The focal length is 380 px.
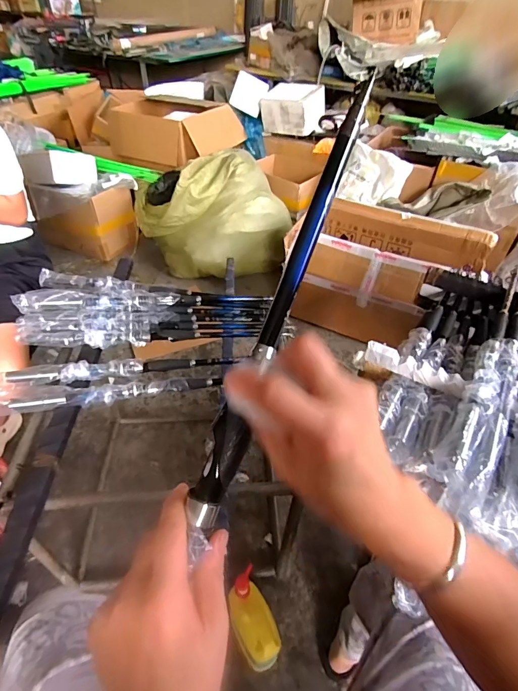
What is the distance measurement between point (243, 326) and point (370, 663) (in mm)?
677

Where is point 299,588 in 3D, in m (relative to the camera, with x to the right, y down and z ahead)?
(0.106, 0.640, 1.011)

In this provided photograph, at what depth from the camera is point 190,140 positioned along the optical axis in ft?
6.890

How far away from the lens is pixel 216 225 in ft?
6.108

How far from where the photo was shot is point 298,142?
7.550ft

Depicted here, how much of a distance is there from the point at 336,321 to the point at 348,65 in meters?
1.578

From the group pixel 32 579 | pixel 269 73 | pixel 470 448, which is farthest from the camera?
pixel 269 73

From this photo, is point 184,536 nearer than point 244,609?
Yes

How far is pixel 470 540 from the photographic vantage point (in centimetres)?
26.2

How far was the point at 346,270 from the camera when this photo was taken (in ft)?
5.026

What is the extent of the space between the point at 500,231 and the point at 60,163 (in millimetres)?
2094

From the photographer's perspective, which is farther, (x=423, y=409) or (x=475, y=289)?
(x=475, y=289)

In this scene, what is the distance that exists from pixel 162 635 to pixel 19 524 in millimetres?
524

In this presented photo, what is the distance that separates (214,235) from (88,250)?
2.274ft

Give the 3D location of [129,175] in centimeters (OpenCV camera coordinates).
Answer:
(-67.7, -89.1, 200.8)

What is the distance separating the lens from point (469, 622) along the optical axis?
247 millimetres

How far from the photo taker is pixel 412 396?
0.677 metres

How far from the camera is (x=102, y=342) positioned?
2.904 feet

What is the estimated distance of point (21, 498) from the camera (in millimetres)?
634

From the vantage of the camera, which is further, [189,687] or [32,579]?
[32,579]

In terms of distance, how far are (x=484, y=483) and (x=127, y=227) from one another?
6.499 ft

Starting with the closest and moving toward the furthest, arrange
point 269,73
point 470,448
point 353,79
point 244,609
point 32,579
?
point 470,448, point 244,609, point 32,579, point 353,79, point 269,73

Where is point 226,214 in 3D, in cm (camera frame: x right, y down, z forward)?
(-15.4, -62.9, 184.2)
